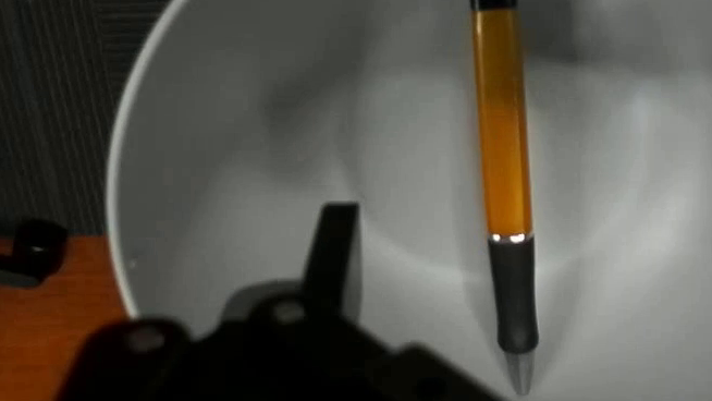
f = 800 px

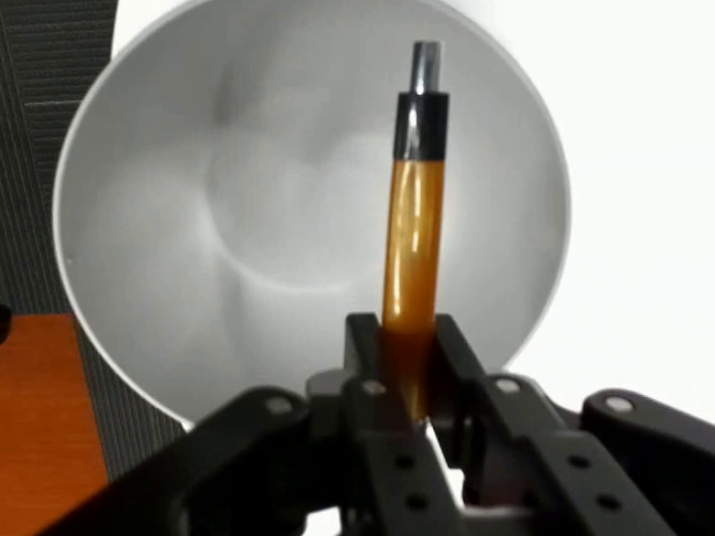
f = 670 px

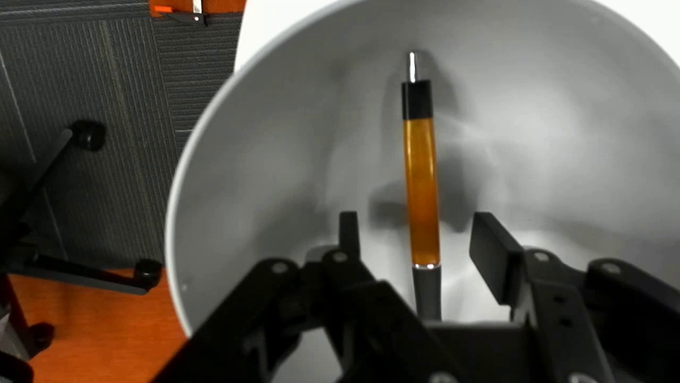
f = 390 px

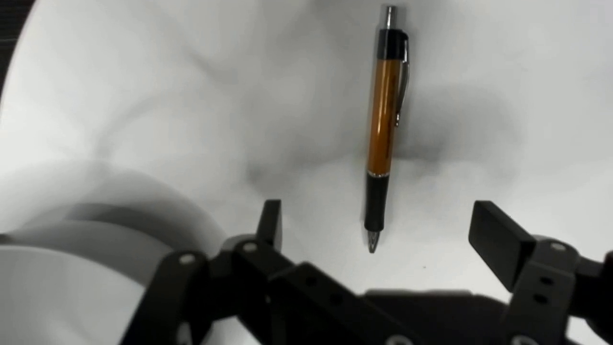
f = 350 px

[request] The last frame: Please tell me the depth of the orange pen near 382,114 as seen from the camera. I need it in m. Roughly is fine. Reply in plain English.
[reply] The orange pen near 382,114 sits 0.19 m from the camera.
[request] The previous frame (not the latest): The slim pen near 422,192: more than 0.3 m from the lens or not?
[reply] no
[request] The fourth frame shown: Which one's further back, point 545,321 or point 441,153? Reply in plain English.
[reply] Comparing point 545,321 with point 441,153, the object at greater depth is point 441,153.
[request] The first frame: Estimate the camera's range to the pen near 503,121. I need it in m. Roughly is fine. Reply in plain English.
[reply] The distance between the camera and the pen near 503,121 comes out to 0.20 m.
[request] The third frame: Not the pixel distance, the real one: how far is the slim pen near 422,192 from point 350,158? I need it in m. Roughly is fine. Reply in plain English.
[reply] The distance separating the slim pen near 422,192 and point 350,158 is roughly 0.04 m.
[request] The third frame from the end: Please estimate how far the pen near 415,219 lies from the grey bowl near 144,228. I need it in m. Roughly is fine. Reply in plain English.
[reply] Straight-line distance, the pen near 415,219 to the grey bowl near 144,228: 0.14 m.
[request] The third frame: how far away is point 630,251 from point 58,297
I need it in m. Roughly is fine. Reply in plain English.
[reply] The vector from point 58,297 to point 630,251 has a length of 1.31 m.
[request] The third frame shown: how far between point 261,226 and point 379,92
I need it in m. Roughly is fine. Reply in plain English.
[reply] As the crow flies, point 261,226 to point 379,92 is 0.07 m.
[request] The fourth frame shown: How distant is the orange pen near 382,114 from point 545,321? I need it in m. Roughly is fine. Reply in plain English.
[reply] The orange pen near 382,114 lies at a distance from point 545,321 of about 0.13 m.
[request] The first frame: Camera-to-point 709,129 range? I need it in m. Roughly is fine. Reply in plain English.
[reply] Point 709,129 appears at a camera distance of 0.21 m.
